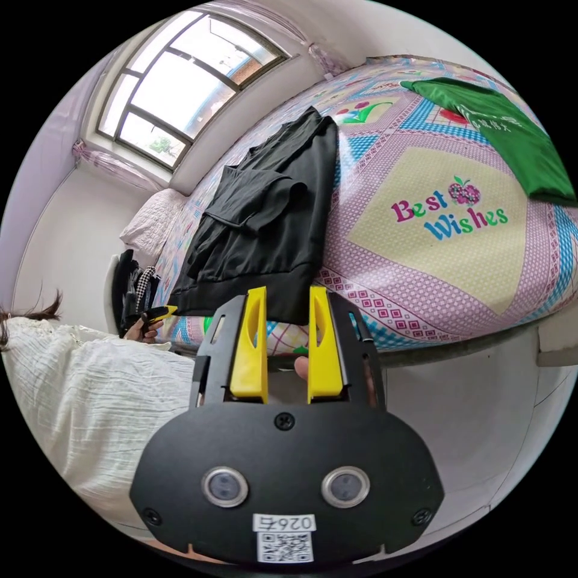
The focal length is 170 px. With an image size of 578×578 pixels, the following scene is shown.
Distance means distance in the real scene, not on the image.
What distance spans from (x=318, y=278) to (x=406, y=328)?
0.167 meters

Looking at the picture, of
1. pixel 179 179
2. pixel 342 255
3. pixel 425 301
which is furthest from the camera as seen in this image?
pixel 179 179

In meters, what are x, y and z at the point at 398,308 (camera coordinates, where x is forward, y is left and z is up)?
(0.208, -0.156, -0.021)

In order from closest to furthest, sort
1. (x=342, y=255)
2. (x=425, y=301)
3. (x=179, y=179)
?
(x=425, y=301), (x=342, y=255), (x=179, y=179)

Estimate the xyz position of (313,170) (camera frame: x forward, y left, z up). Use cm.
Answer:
(37.3, -6.7, 32.0)

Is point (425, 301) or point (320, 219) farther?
point (320, 219)

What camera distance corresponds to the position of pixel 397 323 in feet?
0.688

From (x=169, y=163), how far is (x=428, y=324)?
3375 mm

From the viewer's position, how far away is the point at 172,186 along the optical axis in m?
1.948

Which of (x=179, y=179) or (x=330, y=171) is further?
(x=179, y=179)

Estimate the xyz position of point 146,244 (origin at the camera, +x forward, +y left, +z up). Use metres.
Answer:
(1.749, 1.913, 0.653)

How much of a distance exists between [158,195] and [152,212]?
36.0 cm

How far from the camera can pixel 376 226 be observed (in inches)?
9.96

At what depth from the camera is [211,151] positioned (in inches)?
62.56

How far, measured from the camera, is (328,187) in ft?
1.059

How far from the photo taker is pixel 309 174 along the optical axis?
14.90 inches

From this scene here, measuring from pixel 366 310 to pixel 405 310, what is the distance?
0.057 meters

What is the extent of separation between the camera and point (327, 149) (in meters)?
0.367

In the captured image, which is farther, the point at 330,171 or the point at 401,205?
the point at 330,171

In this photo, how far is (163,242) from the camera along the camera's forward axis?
189.4cm

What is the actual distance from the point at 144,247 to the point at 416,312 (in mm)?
2691

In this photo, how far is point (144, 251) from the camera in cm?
174.0

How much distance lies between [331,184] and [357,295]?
0.850ft
